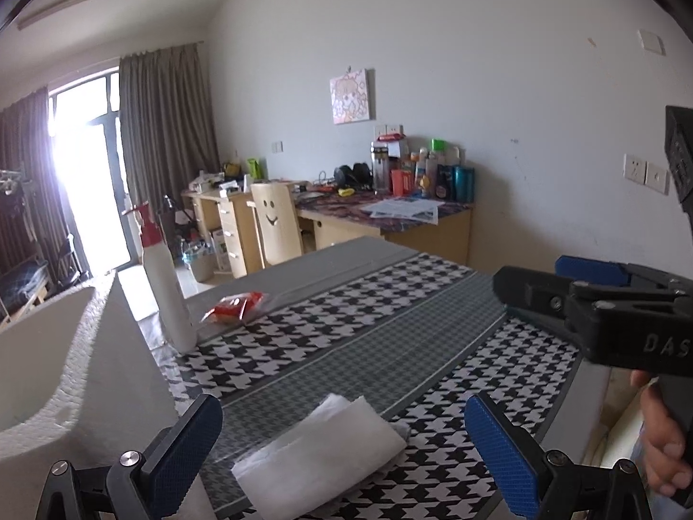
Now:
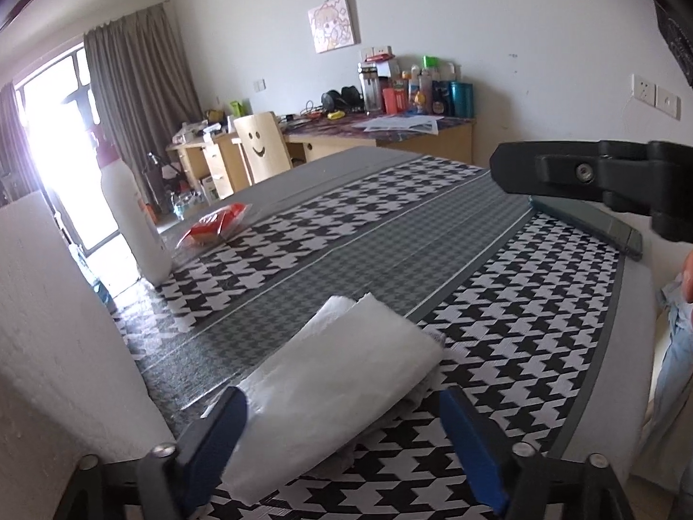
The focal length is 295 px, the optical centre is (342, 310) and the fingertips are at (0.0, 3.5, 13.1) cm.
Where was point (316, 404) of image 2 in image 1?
[317, 469]
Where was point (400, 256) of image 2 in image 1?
[387, 360]
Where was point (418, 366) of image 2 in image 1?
[386, 452]
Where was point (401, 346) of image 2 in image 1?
[377, 436]
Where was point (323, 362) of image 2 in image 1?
[323, 441]
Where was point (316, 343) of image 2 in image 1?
[318, 428]
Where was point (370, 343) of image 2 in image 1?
[357, 431]
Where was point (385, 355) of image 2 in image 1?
[366, 442]
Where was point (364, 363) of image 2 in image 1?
[351, 445]
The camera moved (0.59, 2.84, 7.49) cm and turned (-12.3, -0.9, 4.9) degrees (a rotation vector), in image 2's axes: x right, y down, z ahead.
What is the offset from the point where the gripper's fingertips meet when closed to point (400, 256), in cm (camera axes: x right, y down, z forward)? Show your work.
In image 1: (387, 360)
Lens distortion: too large to triangulate
Estimated depth ≈ 24.8 cm
Right of the camera = (x - centre x) · depth / focal length = (400 - 342) · 24.8 / 295 = 4.9 cm
Down from the camera = (y - centre y) · depth / focal length = (256 - 310) · 24.8 / 295 = -4.5 cm
From the fingertips = (right, down, depth) - fingertips = (4.9, -4.5, 24.8) - (0.0, 3.5, 13.1) = (4.9, -8.0, 11.7) cm
Between the fingers? no
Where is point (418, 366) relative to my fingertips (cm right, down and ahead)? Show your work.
In image 1: (386, 452)
Lens distortion: too large to triangulate
Estimated depth ≈ 13.7 cm
Right of the camera ≈ 3.7 cm
Down from the camera ≈ 2.7 cm
From the fingertips = (right, down, depth) - fingertips = (3.7, 2.7, 13.7) - (0.0, 3.5, 13.1) = (3.7, -0.8, 0.6) cm
Between the fingers? maybe
